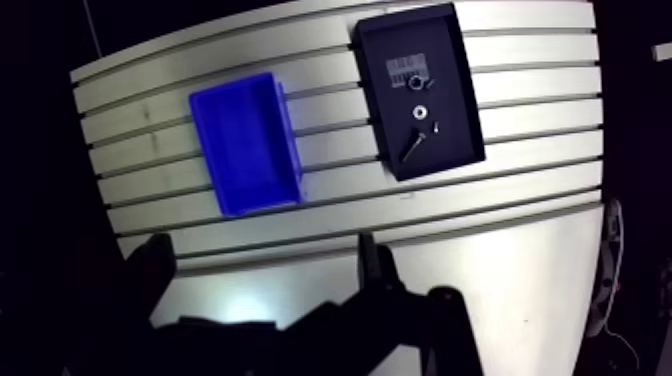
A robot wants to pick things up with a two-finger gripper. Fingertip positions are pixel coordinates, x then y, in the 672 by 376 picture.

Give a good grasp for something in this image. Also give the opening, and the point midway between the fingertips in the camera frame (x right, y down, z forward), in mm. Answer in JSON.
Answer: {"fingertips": [[200, 158], [232, 147]], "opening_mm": 46, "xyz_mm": [-145, -57, 463]}

